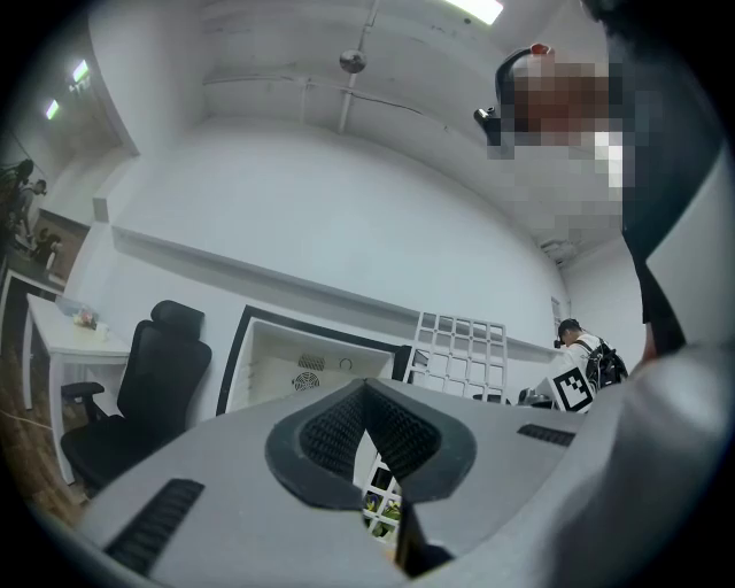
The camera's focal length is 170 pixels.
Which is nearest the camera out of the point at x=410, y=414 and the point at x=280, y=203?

The point at x=410, y=414

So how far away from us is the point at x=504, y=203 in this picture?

1.70 meters

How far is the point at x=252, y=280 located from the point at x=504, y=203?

2.76 meters

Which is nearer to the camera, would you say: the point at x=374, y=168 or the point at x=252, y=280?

The point at x=252, y=280

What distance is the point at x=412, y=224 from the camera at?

1.25 meters

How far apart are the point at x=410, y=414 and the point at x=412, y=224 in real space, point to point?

1.36 meters

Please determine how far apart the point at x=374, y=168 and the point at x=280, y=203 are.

0.89 meters

